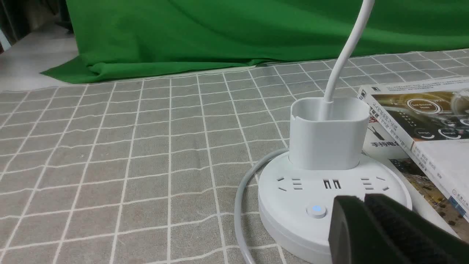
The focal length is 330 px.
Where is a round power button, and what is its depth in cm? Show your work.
Position in the image: (316, 210)
Edge pixels: (306, 211), (326, 211)
Span in the image = 326 − 306 = 20 px
Real span ≈ 1.6 cm
Distance = focal length × real span ÷ span in the image = 330 × 1.6 ÷ 20 = 26.4 cm
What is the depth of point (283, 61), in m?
0.638
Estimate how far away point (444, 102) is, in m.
0.407
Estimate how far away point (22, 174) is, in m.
0.381
